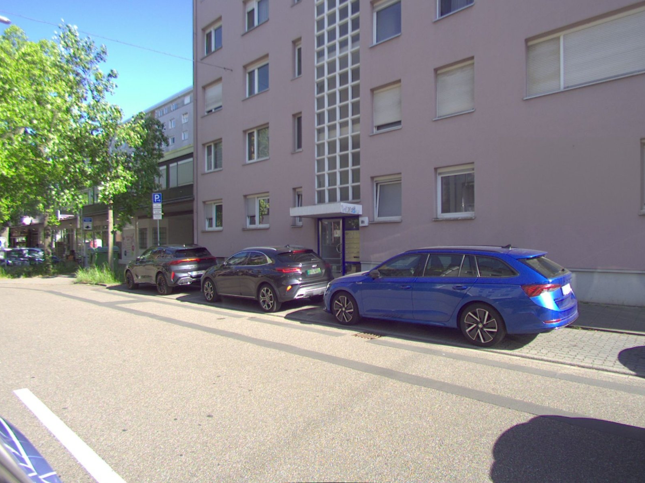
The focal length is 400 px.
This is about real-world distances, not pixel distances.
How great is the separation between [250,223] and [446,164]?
9.58 meters

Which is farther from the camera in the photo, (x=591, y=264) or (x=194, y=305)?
(x=194, y=305)

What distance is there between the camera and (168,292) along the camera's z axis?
13.2 metres

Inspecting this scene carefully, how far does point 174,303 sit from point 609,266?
10845mm

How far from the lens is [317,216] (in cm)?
1363

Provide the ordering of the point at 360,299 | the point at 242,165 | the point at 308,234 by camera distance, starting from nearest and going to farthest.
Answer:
the point at 360,299 → the point at 308,234 → the point at 242,165

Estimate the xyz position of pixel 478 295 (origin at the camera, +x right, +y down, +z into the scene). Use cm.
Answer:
(231, 77, 588)

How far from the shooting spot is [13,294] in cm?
1441

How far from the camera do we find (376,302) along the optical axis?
23.7 feet

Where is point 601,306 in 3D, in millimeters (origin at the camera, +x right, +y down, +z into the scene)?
(5849, 1312, 8252)

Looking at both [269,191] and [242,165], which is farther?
[242,165]

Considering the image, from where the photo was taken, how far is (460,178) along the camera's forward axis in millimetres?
13567

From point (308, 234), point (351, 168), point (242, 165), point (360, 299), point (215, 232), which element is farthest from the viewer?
point (215, 232)

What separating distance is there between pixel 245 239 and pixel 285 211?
2780mm

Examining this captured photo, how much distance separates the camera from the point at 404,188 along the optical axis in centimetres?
1189

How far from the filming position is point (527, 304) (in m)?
5.53

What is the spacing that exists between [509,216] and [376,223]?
159 inches

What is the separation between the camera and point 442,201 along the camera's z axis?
11.4 metres

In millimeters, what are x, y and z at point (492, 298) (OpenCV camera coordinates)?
(2486, 816, 5814)

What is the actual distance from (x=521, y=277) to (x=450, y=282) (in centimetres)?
103

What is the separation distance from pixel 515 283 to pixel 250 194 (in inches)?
513

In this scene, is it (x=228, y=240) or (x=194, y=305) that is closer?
(x=194, y=305)

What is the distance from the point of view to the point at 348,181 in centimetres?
1611
